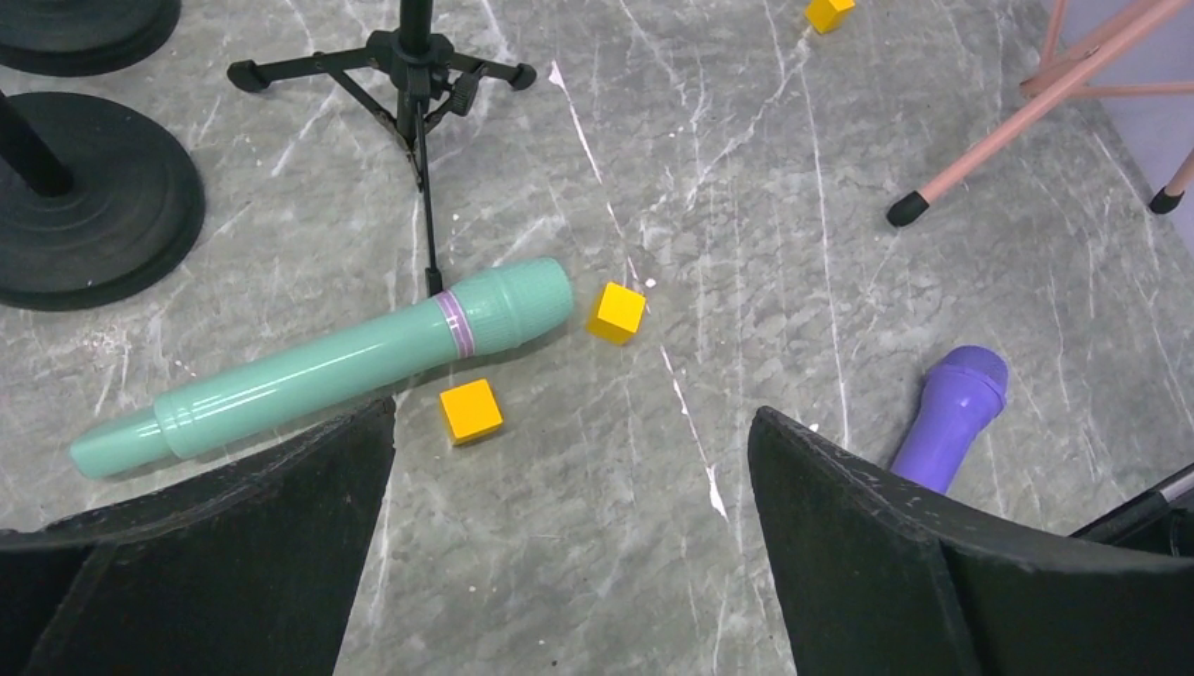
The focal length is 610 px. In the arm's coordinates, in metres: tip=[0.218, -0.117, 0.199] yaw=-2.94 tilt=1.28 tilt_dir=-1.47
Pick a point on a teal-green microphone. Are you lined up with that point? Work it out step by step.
Teal-green microphone: pixel (511, 302)
Spot straight below the gripper: (468, 501)
Error right in the image ≈ 0.008 m
Error up in the image ≈ 0.096 m
Image right, in the arm's axes = (cos(yaw), sin(yaw)) = (cos(-2.94), sin(-2.94)) = (-0.980, -0.200)
Image up, in the arm's axes = (-sin(yaw), cos(yaw)) = (0.200, -0.980)
Move = error right × image right + error up × image up = 0.008 × (-0.980, -0.200) + 0.096 × (0.200, -0.980) = (0.011, -0.096) m
Goal = tip + move = (0.218, -0.117) + (0.011, -0.096) = (0.229, -0.213) m
Length of the move = √(0.011² + (-0.096)²) = 0.097 m
Lined up (within 0.02 m)? 0.097 ≥ 0.02, so no
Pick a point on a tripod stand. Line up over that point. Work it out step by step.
Tripod stand: pixel (409, 52)
Spot straight below the gripper: (468, 501)
Error right in the image ≈ -0.057 m
Error up in the image ≈ 0.197 m
Image right, in the arm's axes = (cos(yaw), sin(yaw)) = (cos(-2.94), sin(-2.94)) = (-0.980, -0.200)
Image up, in the arm's axes = (-sin(yaw), cos(yaw)) = (0.200, -0.980)
Move = error right × image right + error up × image up = -0.057 × (-0.980, -0.200) + 0.197 × (0.200, -0.980) = (0.095, -0.182) m
Goal = tip + move = (0.218, -0.117) + (0.095, -0.182) = (0.313, -0.299) m
Length of the move = √(0.095² + (-0.182)²) = 0.205 m
Lined up before the move (within 0.02 m)? 0.205 ≥ 0.02, so no
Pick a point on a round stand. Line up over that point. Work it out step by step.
Round stand: pixel (97, 238)
Spot straight below the gripper: (468, 501)
Error right in the image ≈ -0.188 m
Error up in the image ≈ 0.111 m
Image right, in the arm's axes = (cos(yaw), sin(yaw)) = (cos(-2.94), sin(-2.94)) = (-0.980, -0.200)
Image up, in the arm's axes = (-sin(yaw), cos(yaw)) = (0.200, -0.980)
Move = error right × image right + error up × image up = -0.188 × (-0.980, -0.200) + 0.111 × (0.200, -0.980) = (0.206, -0.071) m
Goal = tip + move = (0.218, -0.117) + (0.206, -0.071) = (0.424, -0.188) m
Length of the move = √(0.206² + (-0.071)²) = 0.218 m
Lined up before the move (within 0.02 m)? 0.218 ≥ 0.02, so no
